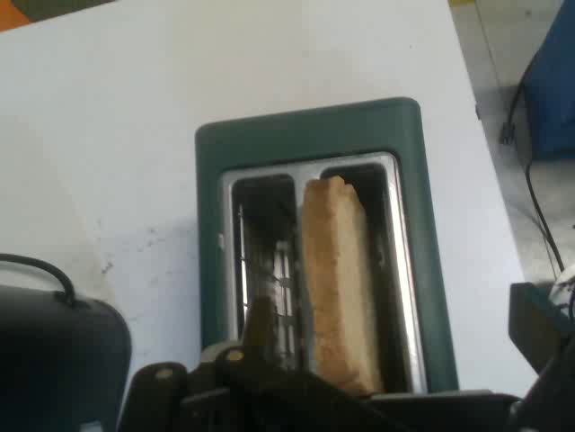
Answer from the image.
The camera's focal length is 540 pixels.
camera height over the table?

about 43.2 cm

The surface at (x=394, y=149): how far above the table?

about 15.9 cm

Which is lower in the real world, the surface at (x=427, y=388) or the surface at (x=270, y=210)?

the surface at (x=270, y=210)

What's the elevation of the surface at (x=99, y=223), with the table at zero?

about 0.0 cm

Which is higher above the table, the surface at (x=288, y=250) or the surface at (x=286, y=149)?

the surface at (x=286, y=149)

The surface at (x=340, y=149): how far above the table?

about 15.8 cm

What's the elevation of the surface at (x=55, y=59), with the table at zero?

about 0.0 cm

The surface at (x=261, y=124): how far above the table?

about 15.8 cm

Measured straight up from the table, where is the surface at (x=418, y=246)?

about 15.8 cm

